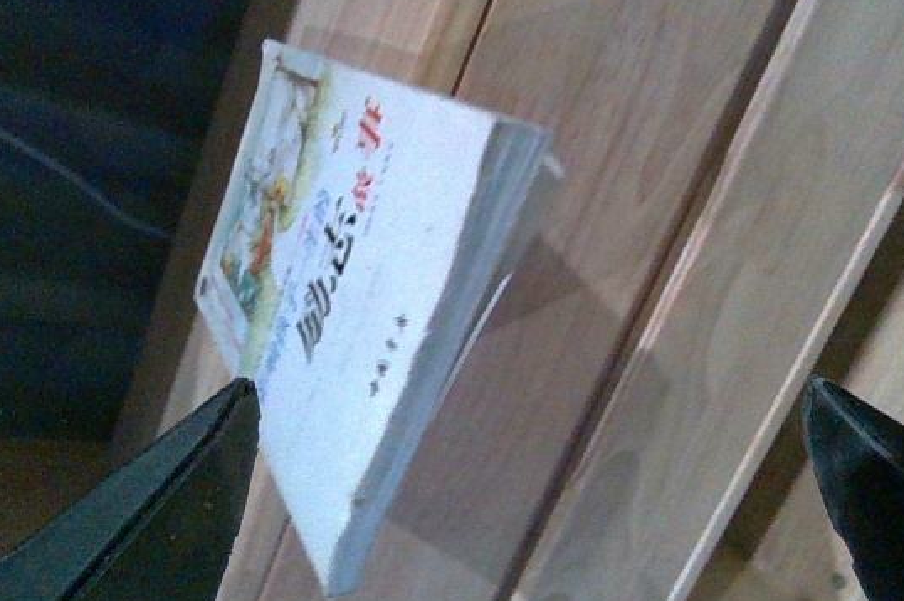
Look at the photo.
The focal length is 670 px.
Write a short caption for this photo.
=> Paperback book on wooden slats
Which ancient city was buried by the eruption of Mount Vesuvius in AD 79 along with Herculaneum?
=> Pompeii was buried by that eruption along with Herculaneum.
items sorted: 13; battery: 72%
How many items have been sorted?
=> 13 items have been sorted.
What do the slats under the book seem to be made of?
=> Wood
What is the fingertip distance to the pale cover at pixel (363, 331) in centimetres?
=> 10.1 cm.
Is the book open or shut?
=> Mostly shut
